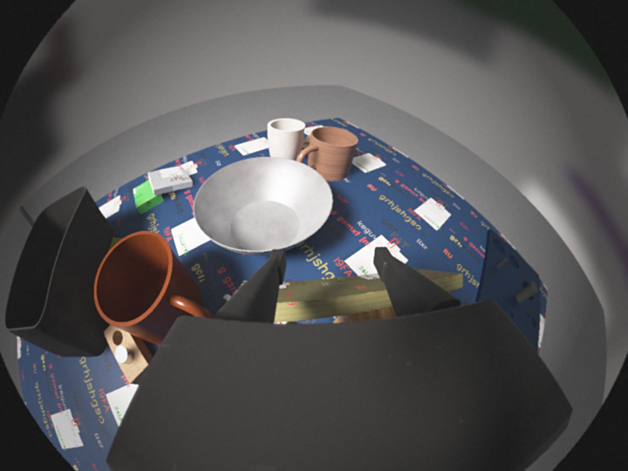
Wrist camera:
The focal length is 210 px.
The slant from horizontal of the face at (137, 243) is 89 degrees.
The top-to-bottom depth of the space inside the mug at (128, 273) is 7 cm.
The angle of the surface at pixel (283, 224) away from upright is 90 degrees.
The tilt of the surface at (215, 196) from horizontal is 58 degrees.
